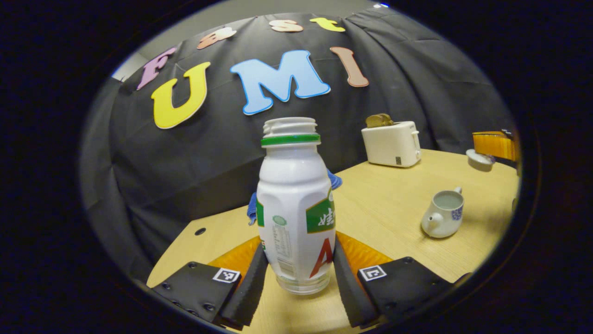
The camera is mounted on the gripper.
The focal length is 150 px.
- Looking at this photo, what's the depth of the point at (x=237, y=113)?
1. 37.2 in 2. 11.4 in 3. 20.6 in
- 3
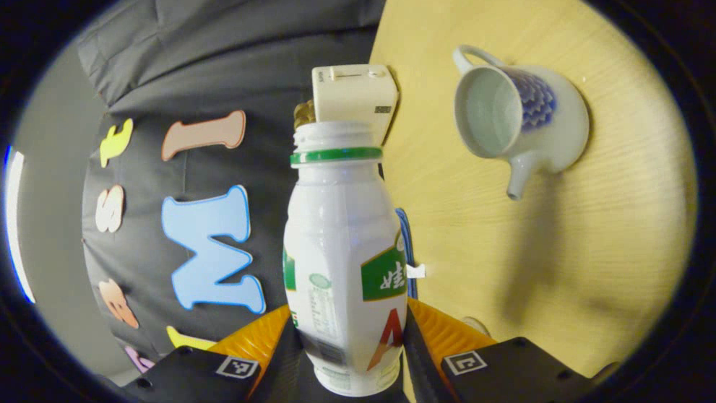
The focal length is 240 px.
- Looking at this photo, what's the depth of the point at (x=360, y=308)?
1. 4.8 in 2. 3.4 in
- 2
